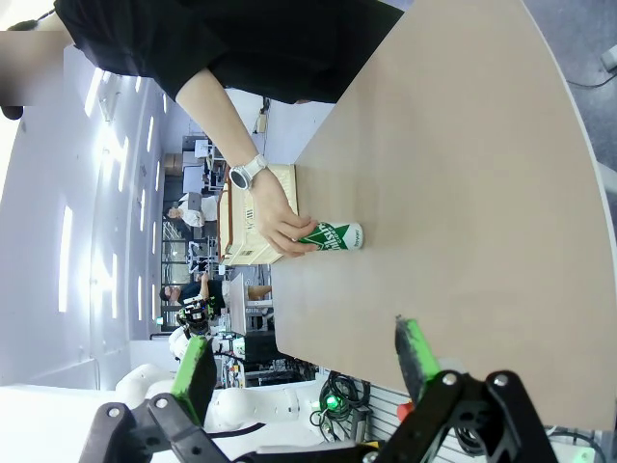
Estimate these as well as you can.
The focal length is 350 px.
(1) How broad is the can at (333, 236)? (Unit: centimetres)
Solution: 4.9 cm
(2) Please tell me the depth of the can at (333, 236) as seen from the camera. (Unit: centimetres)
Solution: 64.1 cm
